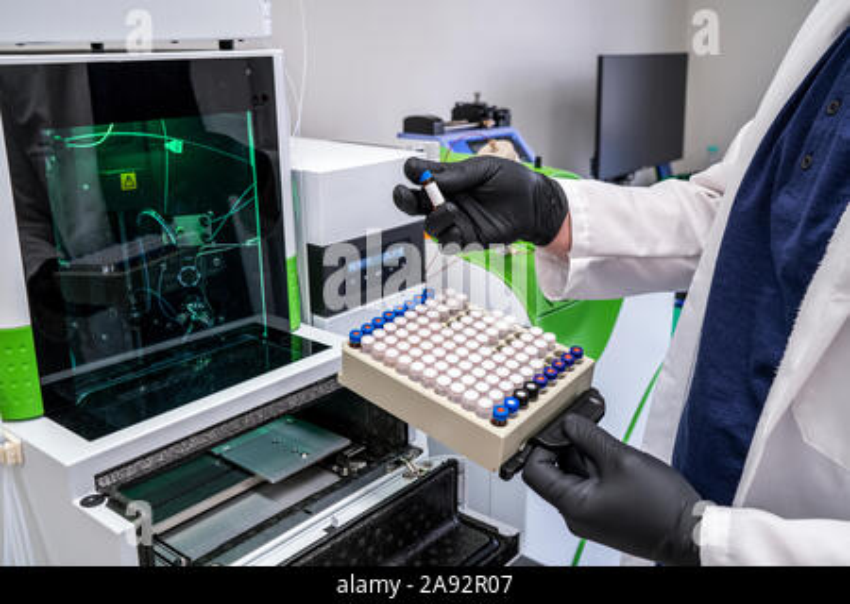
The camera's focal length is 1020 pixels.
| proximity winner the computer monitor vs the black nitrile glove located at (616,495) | black nitrile glove |
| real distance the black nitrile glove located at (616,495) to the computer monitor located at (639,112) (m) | 1.80 |
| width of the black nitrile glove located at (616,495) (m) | 0.09 |
